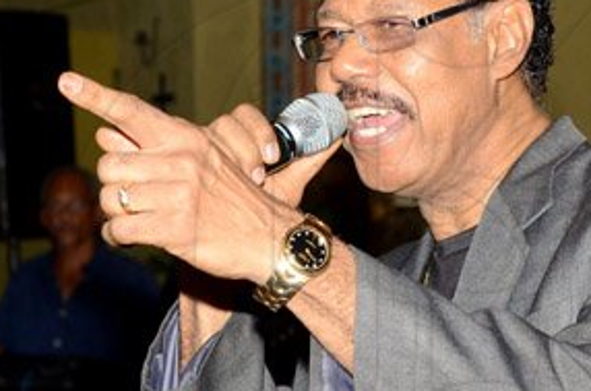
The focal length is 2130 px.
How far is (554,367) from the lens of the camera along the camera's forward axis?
5.24ft

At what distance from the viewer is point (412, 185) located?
194 centimetres

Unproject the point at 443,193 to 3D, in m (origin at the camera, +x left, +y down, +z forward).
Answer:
(-0.14, 0.00, 2.02)

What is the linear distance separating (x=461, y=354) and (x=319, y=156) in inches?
9.9

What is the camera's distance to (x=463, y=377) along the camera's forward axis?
1591 mm

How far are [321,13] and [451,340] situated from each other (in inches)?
16.4

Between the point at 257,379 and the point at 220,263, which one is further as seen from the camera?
the point at 257,379

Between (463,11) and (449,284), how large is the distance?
280 mm

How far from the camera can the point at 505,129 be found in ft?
6.60

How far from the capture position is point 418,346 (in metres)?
1.60

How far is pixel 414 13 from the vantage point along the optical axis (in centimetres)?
188

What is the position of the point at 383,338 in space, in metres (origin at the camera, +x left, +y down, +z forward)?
(-0.07, 0.11, 1.59)

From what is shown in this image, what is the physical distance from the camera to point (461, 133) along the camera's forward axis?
76.3 inches

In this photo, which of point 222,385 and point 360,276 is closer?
point 360,276

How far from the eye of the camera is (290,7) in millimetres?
2263

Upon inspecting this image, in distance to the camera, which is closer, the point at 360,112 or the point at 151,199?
the point at 151,199

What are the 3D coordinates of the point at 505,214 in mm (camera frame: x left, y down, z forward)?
(-188, 17, 1906)

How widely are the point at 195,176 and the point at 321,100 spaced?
0.32 meters

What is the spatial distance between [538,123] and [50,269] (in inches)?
162

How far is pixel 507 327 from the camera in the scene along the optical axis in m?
1.62

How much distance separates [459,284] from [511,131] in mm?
196
